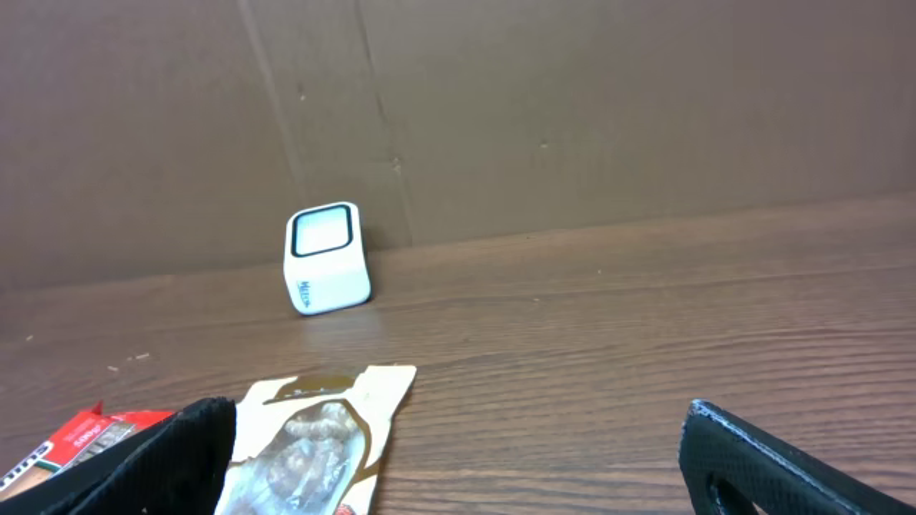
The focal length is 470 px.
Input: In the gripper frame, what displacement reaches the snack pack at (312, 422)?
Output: 10.4 cm left, 17.9 cm down and 18.3 cm forward
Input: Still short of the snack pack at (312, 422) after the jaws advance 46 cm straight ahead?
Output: nope
